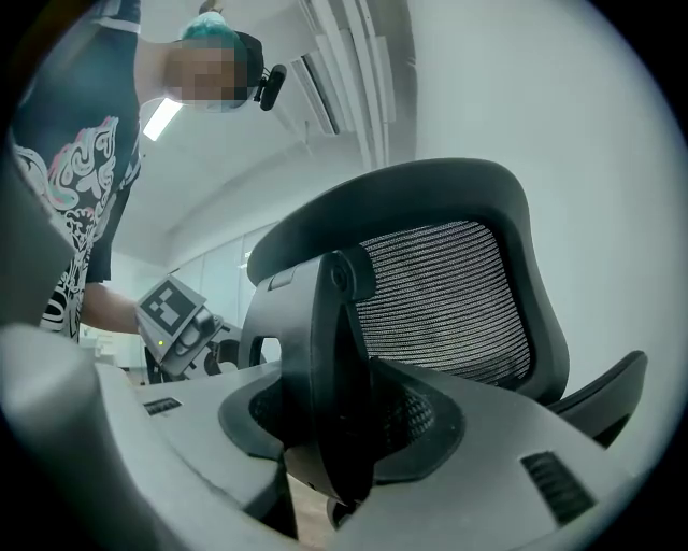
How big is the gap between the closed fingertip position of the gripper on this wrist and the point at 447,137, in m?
1.32

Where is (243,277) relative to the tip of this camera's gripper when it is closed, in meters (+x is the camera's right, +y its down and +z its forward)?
(-1.275, -0.003, 1.757)

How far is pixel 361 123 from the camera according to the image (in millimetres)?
1180

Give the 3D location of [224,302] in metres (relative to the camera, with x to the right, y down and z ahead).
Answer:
(-1.614, 0.399, 1.867)

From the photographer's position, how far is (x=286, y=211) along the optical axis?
1.88 meters

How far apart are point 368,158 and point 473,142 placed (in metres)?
1.25

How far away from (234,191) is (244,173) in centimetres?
38.4

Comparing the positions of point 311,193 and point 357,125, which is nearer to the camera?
point 357,125

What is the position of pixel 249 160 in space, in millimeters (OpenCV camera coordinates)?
(-1370, -1622, 1875)

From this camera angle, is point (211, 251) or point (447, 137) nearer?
point (447, 137)

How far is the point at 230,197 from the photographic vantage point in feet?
7.40

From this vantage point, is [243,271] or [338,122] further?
[243,271]

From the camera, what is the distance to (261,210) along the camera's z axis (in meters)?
2.02

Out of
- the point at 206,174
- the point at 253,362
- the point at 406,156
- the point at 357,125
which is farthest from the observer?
the point at 206,174

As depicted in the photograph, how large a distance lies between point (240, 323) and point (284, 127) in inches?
98.62

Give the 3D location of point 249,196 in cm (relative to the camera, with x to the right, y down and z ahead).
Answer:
(-146.5, -118.7, 216.8)

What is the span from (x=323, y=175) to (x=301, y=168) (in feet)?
1.41

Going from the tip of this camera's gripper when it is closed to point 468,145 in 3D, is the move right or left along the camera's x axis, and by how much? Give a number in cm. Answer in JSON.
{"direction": "right", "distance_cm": 66.7}

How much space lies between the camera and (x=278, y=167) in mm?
2076

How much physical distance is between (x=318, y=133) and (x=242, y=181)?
1.42 metres

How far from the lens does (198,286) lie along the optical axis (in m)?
2.12

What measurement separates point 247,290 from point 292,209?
3.695 ft

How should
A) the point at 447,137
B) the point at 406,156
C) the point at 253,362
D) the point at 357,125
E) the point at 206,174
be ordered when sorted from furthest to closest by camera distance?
the point at 206,174
the point at 406,156
the point at 357,125
the point at 447,137
the point at 253,362

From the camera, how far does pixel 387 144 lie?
1.39 metres

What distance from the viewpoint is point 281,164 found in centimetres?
203.6

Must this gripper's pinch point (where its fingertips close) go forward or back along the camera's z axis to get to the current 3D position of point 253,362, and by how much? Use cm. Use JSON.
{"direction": "back", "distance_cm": 2.0}

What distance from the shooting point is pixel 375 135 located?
1.30 meters
